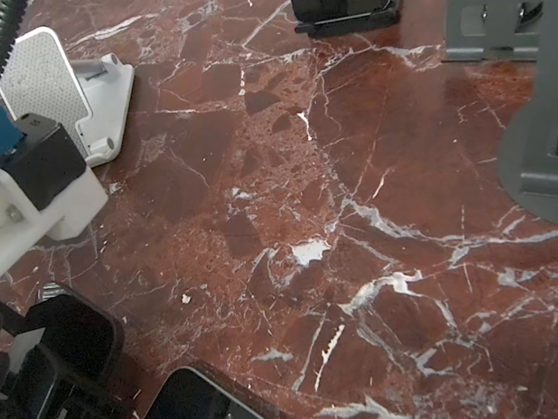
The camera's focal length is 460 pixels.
Measured point to point, point (453,254) and the black phone stand at (357,22) are 181 mm apart.
The segment joining point (310,186) and point (24,373) has a length of 175 mm.
The range from the camera to the black phone stand at (357,22) is 333 mm.
Looking through the camera, point (181,45) is about 420 mm away.
In this photo, of point (453,254) and point (356,45), the one closer to the camera is point (453,254).
The Euclidean distance from point (253,49) to point (356,45) measures 90 mm.
